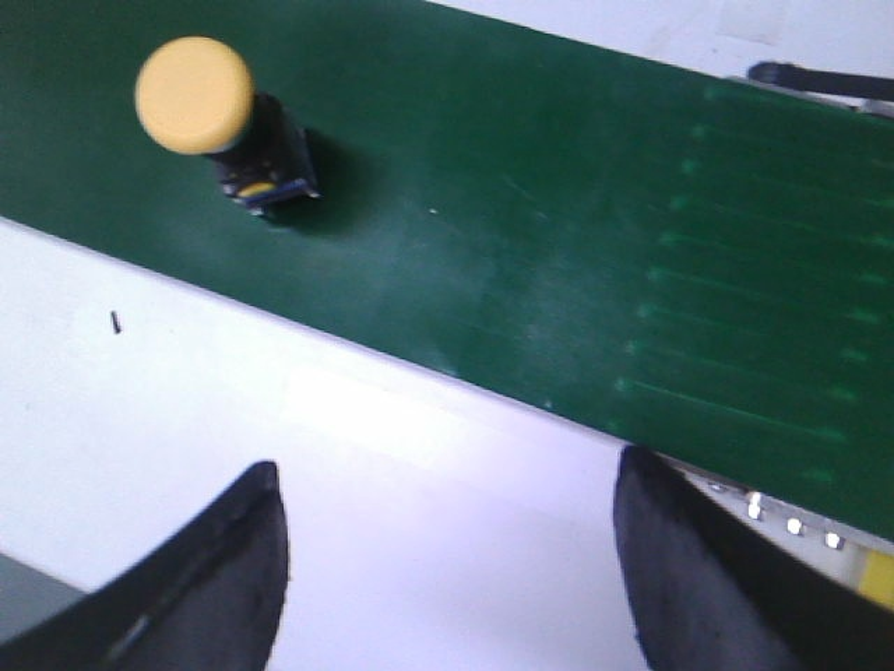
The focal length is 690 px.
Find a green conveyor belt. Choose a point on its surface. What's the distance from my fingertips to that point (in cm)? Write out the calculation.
Where the fingertips would meet: pixel (460, 508), depth ≈ 11.7 cm
Green conveyor belt: pixel (640, 248), depth ≈ 26.9 cm
Forward = object depth - fingertip depth = 26.9 - 11.7 = 15.2 cm
Right of the fingertips ≈ 7.4 cm
Down from the fingertips ≈ -6.0 cm
Distance = sqrt(forward^2 + right^2 + down^2) = sqrt(15.2^2 + 7.4^2 + (-6.0)^2) = 17.9 cm
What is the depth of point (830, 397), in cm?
25.3
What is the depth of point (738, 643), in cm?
7.2
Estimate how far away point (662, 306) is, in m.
0.265
